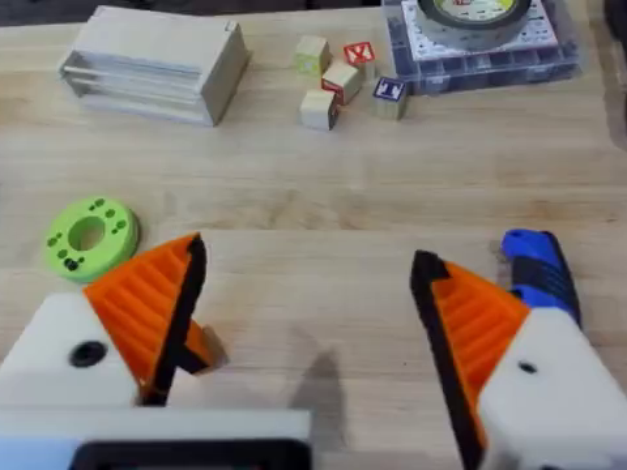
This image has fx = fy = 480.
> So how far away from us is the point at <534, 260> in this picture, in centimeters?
38.7 cm from the camera.
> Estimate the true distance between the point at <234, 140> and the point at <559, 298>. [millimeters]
Roughly 345 mm.
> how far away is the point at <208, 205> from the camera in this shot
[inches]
Close to 18.9 in.
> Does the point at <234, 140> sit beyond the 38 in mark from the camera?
No
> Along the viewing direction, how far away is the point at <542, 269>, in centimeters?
38.1 cm from the camera.
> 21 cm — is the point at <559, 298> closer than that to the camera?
No
